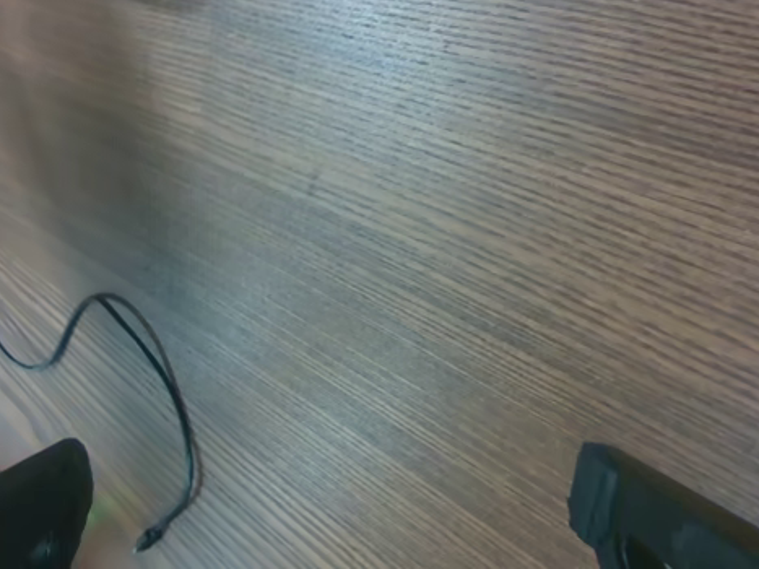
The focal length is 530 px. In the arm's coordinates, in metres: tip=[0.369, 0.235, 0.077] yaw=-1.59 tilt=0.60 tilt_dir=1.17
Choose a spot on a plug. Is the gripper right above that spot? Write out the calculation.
Plug: pixel (150, 538)
Spot straight below the gripper: (490, 336)
Offset right in the image: about -0.195 m
Offset up in the image: about -0.167 m
Image right, in the arm's axes = (cos(yaw), sin(yaw)) = (cos(-1.59), sin(-1.59)) = (-0.019, -1.000)
Image up, in the arm's axes = (-sin(yaw), cos(yaw)) = (1.000, -0.019)
Move = offset right * image right + offset up * image up = -0.195 * (-0.019, -1.000) + (-0.167) * (1.000, -0.019) = (-0.163, 0.198) m
New position = tip + move = (0.369, 0.235) + (-0.163, 0.198) = (0.206, 0.433) m
Length of the move = sqrt((-0.163)^2 + 0.198^2) = 0.256 m
Lined up (within 0.02 m)? 0.256 >= 0.02, so no
